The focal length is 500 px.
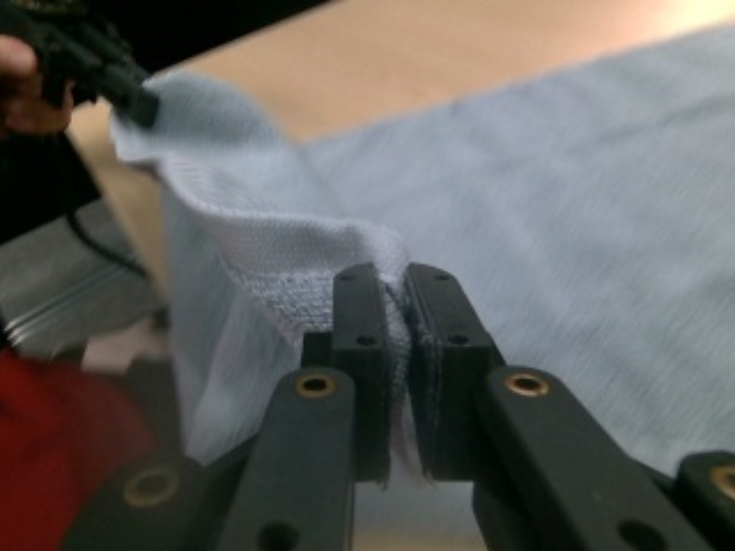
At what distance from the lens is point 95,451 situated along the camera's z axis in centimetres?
24.8

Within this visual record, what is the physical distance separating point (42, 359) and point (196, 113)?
0.191 metres

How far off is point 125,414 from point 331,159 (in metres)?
0.213

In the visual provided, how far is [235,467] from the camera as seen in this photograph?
0.194 ft

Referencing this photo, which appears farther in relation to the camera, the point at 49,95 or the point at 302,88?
the point at 302,88

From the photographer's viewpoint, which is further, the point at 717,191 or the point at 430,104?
the point at 430,104

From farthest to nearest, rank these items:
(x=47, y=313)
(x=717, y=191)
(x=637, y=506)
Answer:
(x=47, y=313) → (x=717, y=191) → (x=637, y=506)

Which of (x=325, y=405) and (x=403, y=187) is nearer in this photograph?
(x=325, y=405)

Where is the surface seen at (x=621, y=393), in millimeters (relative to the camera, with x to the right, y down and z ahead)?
(99, 46, 199)

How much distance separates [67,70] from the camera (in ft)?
1.058

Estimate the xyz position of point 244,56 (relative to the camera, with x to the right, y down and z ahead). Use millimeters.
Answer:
(-136, -242, 544)

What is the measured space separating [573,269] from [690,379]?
0.232 feet

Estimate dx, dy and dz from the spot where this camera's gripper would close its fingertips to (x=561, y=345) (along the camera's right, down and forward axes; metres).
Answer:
(0.080, 0.024, 0.107)

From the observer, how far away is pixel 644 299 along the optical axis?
23.0cm

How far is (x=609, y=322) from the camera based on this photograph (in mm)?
224

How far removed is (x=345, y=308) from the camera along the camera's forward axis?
3.57 inches

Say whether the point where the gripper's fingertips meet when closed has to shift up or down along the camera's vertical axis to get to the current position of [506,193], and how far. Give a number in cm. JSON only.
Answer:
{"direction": "up", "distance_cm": 5.5}

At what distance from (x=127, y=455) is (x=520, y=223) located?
0.242m

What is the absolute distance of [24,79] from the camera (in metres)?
0.331

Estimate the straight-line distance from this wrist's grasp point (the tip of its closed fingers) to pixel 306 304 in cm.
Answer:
3.5

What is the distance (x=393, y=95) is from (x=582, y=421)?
0.393 metres

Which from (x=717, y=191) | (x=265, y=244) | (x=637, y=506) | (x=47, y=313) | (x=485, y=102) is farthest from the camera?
(x=47, y=313)

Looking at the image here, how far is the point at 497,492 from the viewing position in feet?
0.220

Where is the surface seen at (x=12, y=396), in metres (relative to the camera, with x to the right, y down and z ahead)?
(-0.197, 0.067, 0.267)

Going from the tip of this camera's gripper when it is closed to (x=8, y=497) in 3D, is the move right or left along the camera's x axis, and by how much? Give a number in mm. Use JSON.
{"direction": "left", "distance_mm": 162}

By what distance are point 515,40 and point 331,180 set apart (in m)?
0.245

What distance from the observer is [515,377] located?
2.86 inches
